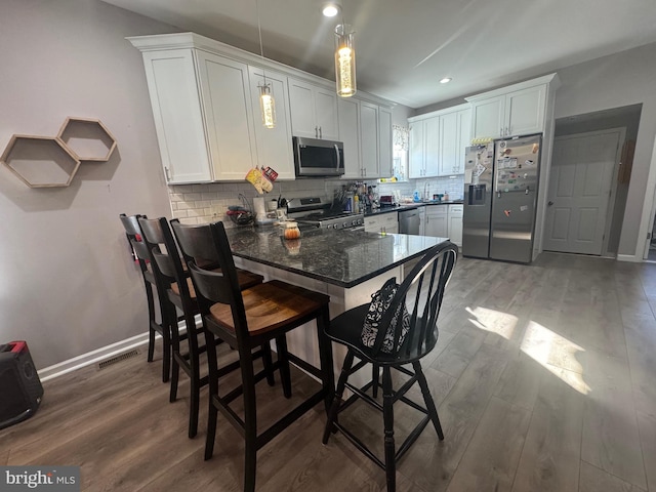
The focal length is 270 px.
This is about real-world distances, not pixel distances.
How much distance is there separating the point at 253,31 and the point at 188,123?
3.67 ft

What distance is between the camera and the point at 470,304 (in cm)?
277

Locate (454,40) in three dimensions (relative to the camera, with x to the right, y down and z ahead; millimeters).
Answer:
(1329, -2157, 2787)

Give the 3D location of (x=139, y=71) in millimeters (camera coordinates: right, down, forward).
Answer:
(-1537, -1428, 2170)

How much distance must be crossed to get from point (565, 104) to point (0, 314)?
6483 mm

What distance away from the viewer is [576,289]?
3002 mm

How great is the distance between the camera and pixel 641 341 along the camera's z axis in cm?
202

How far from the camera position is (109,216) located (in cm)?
213

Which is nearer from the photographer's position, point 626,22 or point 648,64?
point 626,22

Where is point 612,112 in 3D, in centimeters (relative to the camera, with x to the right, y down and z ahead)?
(392, -185, 366)

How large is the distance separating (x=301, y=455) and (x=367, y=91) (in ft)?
15.1

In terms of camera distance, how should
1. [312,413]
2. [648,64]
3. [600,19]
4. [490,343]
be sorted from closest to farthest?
[312,413]
[490,343]
[600,19]
[648,64]

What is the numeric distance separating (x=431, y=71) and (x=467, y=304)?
306cm

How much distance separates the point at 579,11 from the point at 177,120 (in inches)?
147

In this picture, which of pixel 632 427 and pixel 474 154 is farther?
pixel 474 154

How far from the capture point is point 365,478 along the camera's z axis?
3.87 ft

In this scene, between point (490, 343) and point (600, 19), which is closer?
point (490, 343)

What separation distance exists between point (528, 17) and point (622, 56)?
2089 mm

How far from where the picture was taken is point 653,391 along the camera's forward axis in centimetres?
156

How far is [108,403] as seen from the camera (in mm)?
1717

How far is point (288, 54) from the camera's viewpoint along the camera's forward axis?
299cm

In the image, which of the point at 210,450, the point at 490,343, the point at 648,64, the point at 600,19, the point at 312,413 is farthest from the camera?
the point at 648,64

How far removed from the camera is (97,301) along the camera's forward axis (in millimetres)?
2143
